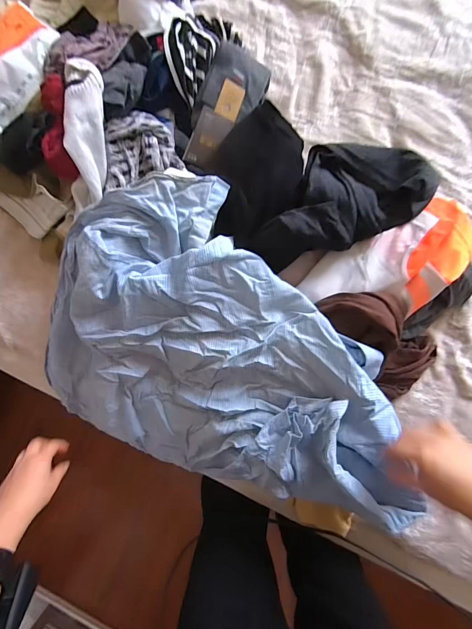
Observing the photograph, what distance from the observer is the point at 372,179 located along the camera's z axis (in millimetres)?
533

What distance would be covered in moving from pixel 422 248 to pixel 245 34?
0.461 metres

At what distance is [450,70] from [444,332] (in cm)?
42.0

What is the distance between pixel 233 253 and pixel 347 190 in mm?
196

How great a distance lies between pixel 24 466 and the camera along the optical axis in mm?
486

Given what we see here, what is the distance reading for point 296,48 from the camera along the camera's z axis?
0.571 meters

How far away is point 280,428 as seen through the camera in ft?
1.595

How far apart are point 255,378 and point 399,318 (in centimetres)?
22.7

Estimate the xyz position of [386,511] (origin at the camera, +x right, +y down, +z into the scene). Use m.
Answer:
(0.208, 0.273, 0.471)

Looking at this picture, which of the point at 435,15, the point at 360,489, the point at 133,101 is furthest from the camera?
the point at 435,15

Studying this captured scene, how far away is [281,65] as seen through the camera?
1.880ft

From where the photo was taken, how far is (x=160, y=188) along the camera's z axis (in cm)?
48.6

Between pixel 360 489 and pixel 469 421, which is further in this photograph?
pixel 469 421

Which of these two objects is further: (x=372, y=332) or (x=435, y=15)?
(x=435, y=15)

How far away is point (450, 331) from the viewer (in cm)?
54.5

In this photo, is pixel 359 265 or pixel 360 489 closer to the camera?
pixel 360 489

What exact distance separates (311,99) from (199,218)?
0.293 metres

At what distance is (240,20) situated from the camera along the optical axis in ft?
1.880

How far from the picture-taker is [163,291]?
1.605 feet

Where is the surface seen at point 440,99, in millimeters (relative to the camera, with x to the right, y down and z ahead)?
(330, -347, 549)

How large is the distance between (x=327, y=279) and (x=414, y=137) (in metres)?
0.277

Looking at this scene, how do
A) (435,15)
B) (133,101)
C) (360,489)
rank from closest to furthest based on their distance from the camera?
(360,489)
(133,101)
(435,15)

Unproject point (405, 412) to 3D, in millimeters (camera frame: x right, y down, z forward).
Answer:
(272, 159, 549)
